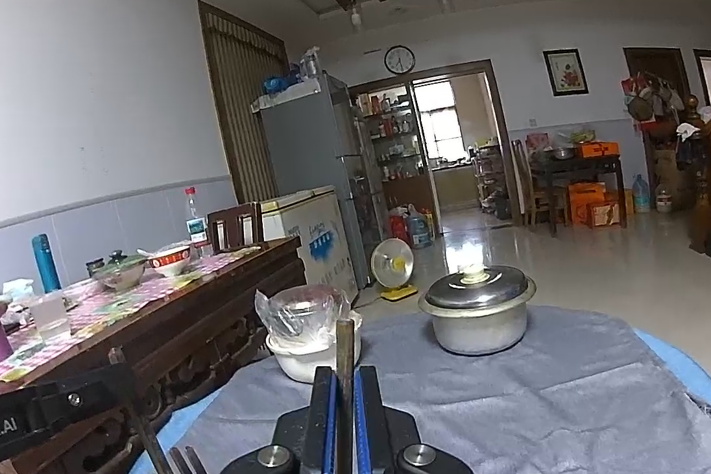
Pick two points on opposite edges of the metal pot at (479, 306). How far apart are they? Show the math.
Physical span: about 15.8 cm
Opposite edges: (477, 265), (477, 354)
Span in pixels = 354 - 265 = 89 px
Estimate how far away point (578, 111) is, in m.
3.873
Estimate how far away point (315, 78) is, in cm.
296.0
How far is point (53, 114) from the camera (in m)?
1.348
